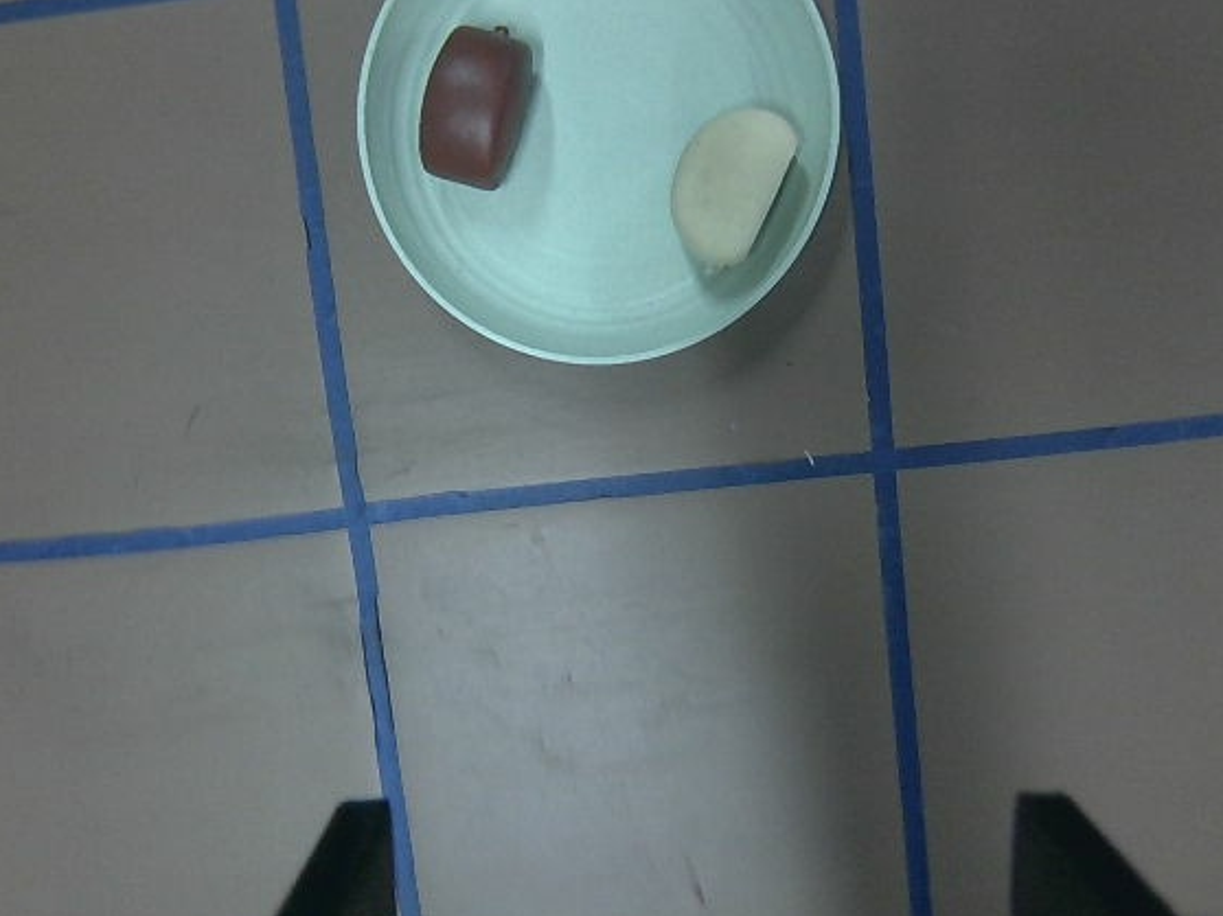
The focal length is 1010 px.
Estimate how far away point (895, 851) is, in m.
0.474
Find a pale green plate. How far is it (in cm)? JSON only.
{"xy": [658, 27], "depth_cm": 43.5}
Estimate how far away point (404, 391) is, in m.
0.460
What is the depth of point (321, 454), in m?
0.465
